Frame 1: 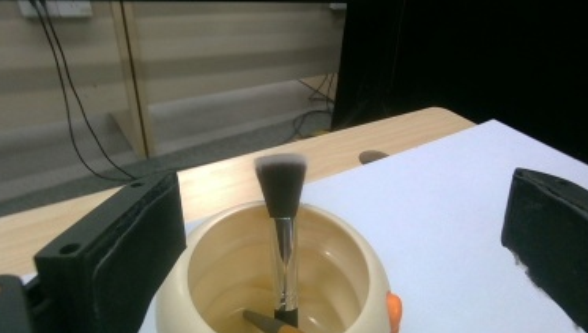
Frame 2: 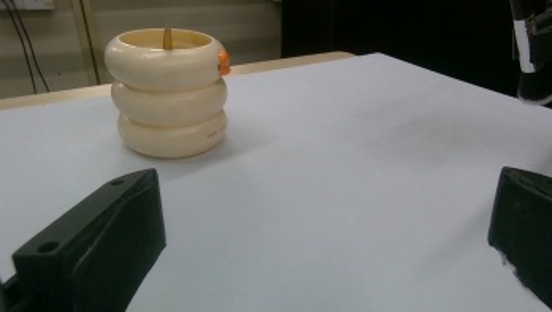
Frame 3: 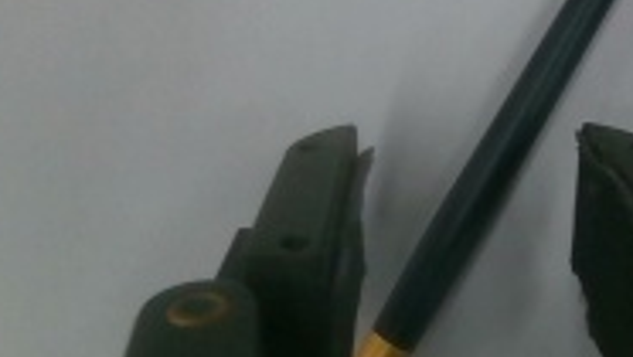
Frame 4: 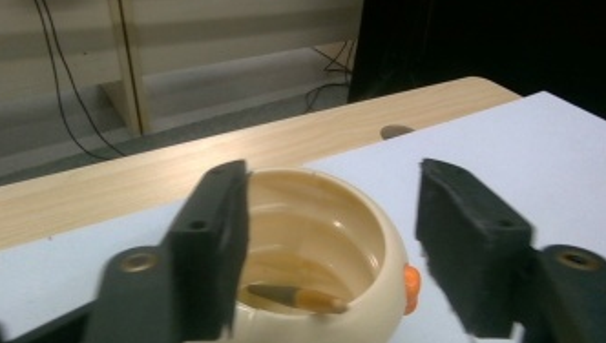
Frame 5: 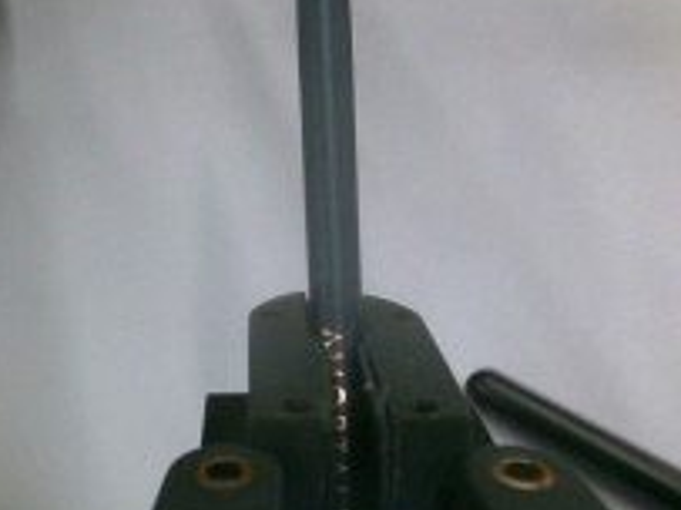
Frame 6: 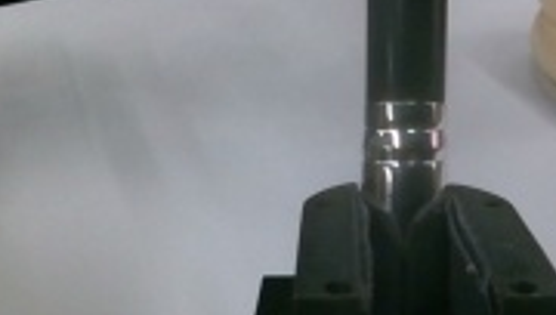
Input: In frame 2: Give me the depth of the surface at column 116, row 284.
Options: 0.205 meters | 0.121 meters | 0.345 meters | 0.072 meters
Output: 0.072 meters
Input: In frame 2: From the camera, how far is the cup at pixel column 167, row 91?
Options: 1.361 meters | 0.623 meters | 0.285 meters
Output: 0.285 meters
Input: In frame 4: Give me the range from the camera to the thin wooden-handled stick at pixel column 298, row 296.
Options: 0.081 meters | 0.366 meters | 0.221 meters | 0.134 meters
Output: 0.134 meters
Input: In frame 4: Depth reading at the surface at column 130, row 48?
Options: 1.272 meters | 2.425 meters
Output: 1.272 meters
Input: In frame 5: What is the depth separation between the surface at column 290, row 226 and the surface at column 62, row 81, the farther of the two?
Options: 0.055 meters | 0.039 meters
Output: 0.055 meters
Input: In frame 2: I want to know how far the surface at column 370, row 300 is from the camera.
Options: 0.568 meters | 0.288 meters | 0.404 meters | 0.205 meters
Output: 0.205 meters
